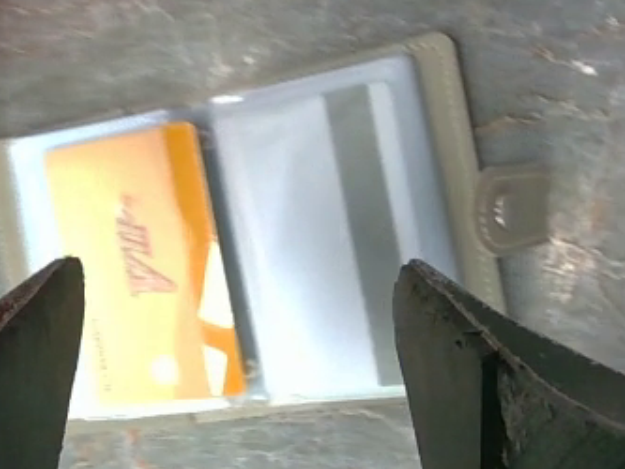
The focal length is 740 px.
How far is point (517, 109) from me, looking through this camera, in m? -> 0.211
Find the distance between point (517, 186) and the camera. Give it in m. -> 0.214
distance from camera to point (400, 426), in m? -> 0.231
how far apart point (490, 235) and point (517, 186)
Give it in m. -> 0.016
